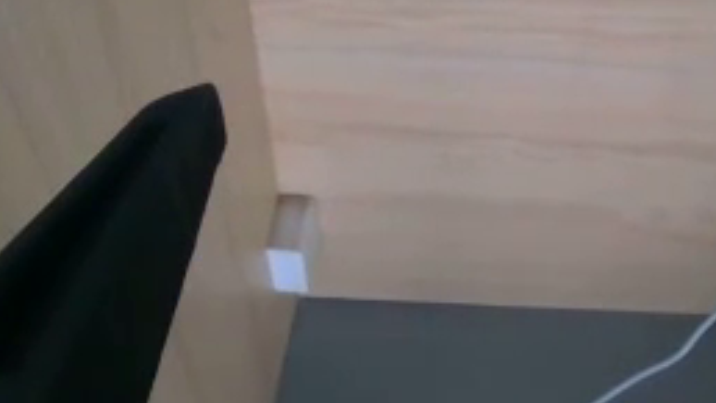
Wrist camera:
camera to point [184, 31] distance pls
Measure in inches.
Approx. 27 inches.

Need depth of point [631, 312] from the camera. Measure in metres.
Approx. 1.15 metres.

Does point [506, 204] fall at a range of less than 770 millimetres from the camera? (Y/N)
N.

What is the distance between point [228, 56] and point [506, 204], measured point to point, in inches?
Approx. 15 inches.

